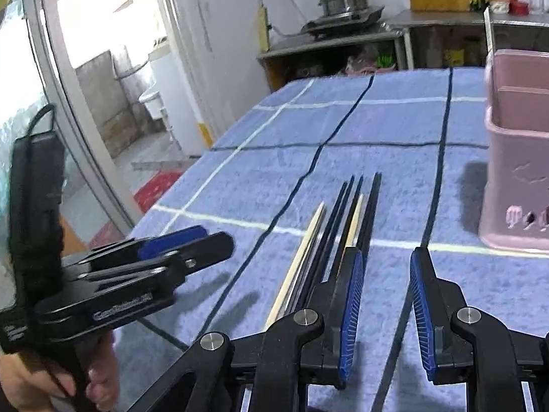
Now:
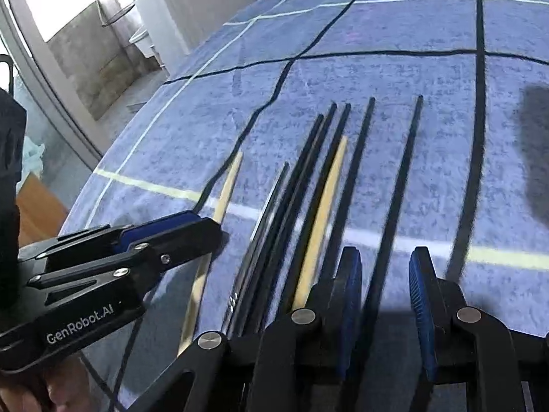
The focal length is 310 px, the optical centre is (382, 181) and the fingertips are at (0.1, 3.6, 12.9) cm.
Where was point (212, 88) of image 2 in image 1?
[261, 159]
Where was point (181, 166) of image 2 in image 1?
[246, 208]
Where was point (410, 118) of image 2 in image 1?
[399, 184]
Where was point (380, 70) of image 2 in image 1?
[380, 155]
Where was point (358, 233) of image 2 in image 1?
[372, 240]
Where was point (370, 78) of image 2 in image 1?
[374, 160]
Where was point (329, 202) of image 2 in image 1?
[355, 227]
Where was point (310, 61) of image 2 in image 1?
[334, 147]
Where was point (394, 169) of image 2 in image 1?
[390, 210]
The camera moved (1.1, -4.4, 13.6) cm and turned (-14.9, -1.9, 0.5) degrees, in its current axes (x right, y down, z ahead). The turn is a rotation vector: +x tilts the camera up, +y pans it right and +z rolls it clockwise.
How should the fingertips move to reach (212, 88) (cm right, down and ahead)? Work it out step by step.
In image 1: (261, 159)
Lens distortion: too large to triangulate
Depth ≈ 27.7 cm
Right of the camera ≈ -17.7 cm
Down from the camera ≈ -9.7 cm
Offset = (right, down, depth) - fingertips = (-17.7, -9.7, 27.7) - (0.1, 3.6, 12.9) = (-17.8, -13.3, 14.8) cm
Between the fingers? no
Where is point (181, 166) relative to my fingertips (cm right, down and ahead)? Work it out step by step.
In image 1: (246, 208)
Lens distortion: too large to triangulate
Depth ≈ 20.8 cm
Right of the camera ≈ -16.0 cm
Down from the camera ≈ -1.2 cm
Offset = (right, down, depth) - fingertips = (-16.0, -1.2, 20.8) - (0.1, 3.6, 12.9) = (-16.1, -4.8, 7.9) cm
Between the fingers? no
